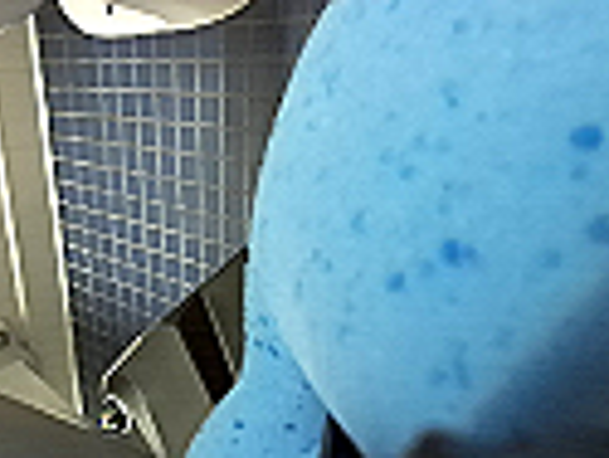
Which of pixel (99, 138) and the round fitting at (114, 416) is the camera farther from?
pixel (99, 138)
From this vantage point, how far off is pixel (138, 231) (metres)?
0.887 metres
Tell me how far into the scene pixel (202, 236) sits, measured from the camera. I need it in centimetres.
79.1 centimetres
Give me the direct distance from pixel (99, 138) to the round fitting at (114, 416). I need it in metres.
0.589 metres
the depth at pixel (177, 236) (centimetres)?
82.8 centimetres
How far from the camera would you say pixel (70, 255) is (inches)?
41.2 inches
